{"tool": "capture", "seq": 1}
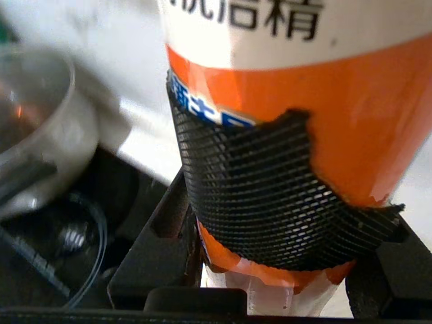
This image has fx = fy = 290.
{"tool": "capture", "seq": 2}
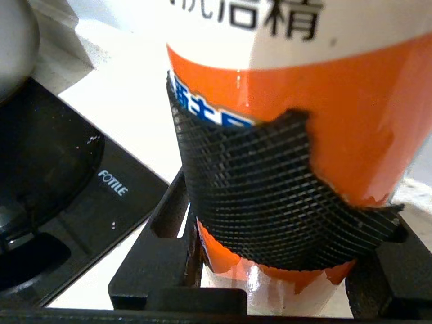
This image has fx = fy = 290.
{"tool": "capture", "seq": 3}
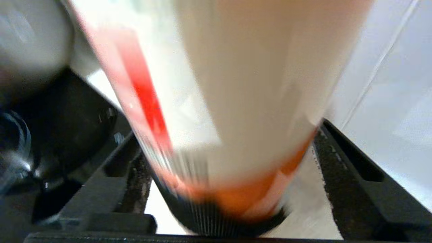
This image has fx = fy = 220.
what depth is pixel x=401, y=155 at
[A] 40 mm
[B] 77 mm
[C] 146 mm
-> C
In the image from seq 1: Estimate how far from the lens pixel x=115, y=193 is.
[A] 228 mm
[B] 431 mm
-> B
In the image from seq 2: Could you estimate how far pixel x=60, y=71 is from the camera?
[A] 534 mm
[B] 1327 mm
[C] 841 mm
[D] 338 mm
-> D
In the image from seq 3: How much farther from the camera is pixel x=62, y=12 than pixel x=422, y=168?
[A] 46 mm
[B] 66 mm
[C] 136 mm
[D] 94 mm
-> C
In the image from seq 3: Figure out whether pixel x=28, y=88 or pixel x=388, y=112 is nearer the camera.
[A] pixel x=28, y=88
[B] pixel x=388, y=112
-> B
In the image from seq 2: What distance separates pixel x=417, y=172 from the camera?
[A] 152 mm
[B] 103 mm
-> A
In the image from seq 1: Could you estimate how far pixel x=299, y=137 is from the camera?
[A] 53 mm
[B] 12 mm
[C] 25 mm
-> A
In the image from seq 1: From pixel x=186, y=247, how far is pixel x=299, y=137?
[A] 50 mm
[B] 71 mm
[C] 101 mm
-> A
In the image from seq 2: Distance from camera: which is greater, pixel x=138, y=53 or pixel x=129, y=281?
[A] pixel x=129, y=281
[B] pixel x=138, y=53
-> B
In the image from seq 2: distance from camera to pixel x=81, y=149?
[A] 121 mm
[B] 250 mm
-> B
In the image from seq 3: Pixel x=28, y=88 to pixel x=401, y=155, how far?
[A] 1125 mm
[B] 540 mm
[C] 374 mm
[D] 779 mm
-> C
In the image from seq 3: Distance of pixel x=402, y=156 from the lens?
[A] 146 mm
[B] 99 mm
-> A
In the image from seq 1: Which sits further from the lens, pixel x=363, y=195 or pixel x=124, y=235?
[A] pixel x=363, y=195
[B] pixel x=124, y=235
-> B
